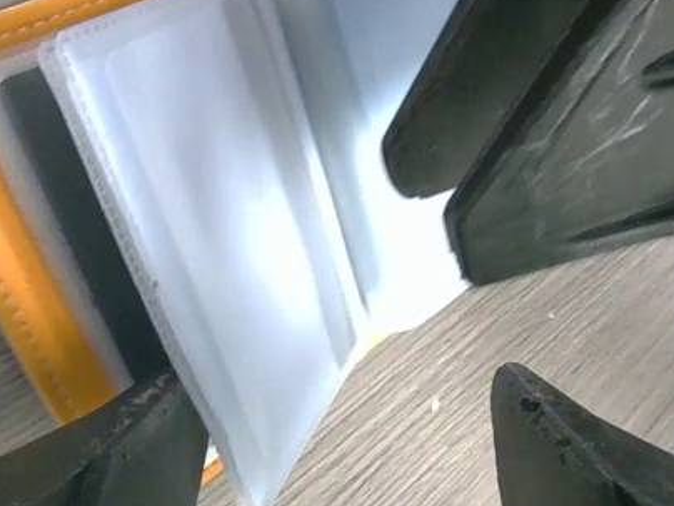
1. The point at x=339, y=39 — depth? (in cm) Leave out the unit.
15.9
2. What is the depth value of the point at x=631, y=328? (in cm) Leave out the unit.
29.0
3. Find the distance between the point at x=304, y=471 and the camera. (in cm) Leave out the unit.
18.5
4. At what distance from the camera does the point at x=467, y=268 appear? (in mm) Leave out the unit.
105
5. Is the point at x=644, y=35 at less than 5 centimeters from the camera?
no
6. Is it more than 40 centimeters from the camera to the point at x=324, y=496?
no
